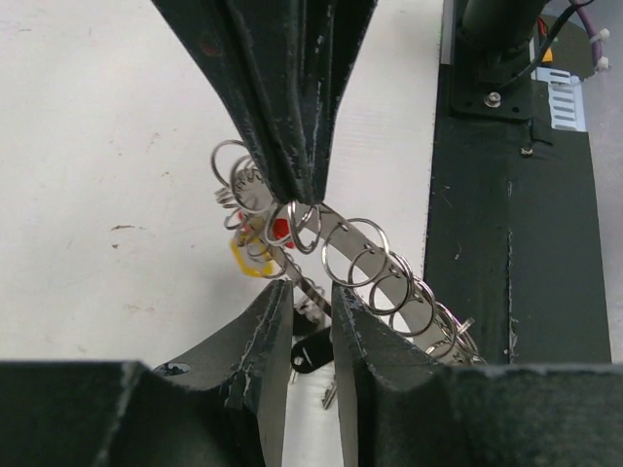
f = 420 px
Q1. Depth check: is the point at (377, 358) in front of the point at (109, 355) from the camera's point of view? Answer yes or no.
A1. yes

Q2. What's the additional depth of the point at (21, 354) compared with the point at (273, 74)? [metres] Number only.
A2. 0.192

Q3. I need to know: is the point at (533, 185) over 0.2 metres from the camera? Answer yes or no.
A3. yes

